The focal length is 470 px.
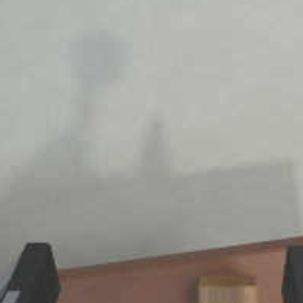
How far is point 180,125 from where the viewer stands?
949 mm

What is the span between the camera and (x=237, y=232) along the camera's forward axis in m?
0.94

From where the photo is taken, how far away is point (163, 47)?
947 millimetres

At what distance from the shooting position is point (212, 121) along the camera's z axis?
0.94m

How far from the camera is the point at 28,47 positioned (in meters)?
0.99

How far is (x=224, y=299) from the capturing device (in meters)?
0.31
